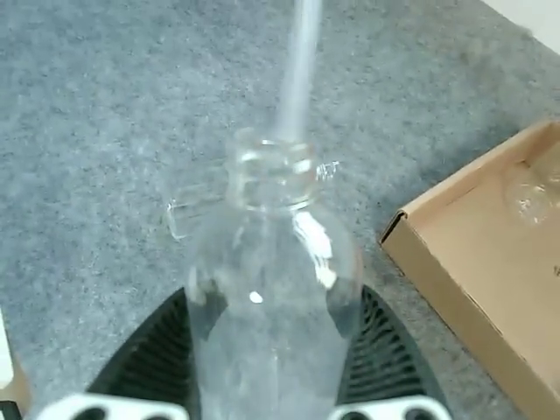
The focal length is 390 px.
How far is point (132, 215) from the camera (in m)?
0.244
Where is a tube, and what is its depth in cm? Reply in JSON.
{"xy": [298, 62], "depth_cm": 33.5}
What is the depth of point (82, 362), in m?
0.199
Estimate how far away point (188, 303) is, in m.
0.108
